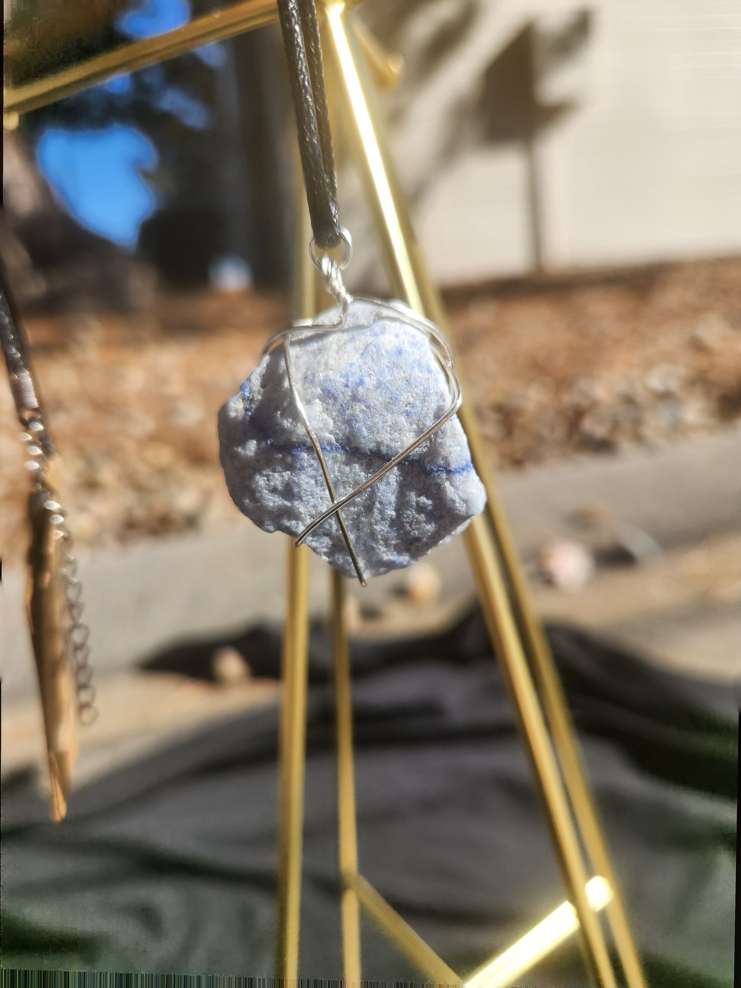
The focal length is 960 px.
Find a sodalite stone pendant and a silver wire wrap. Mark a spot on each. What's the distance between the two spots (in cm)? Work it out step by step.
Sodalite stone pendant: pixel (353, 439), depth ≈ 10.6 cm
Silver wire wrap: pixel (342, 326), depth ≈ 10.6 cm
Offset in the image plane ≈ 1.3 cm
Depth offset = 10.6 - 10.6 = 0.0 cm
Distance = √(offset in the image plane² + depth offset²) = √(1.3² + 0.0²) = 1.3 cm
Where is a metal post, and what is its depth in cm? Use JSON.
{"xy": [294, 690], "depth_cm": 13.9}
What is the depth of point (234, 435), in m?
0.11
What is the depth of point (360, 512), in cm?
10.9
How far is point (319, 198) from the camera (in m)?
0.10
